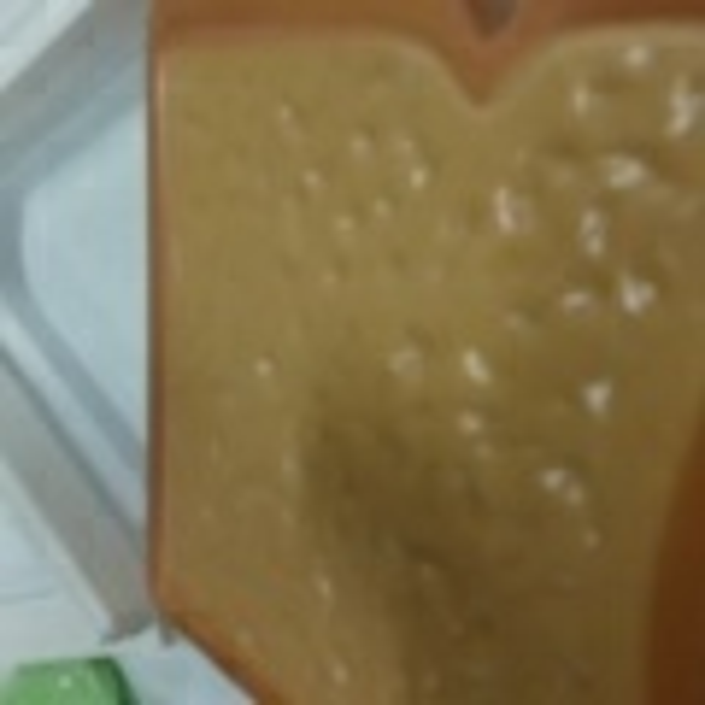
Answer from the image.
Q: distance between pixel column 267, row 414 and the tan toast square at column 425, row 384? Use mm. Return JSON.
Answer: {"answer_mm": 25}
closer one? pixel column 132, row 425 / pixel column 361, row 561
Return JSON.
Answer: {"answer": "pixel column 361, row 561"}
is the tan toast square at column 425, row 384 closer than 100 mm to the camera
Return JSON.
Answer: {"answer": true}
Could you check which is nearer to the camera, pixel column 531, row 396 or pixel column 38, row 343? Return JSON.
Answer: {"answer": "pixel column 531, row 396"}
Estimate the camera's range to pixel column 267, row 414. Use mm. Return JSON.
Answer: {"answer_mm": 96}
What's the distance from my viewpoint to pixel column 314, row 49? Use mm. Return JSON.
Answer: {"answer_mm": 83}
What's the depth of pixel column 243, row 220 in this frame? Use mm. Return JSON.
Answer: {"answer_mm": 95}
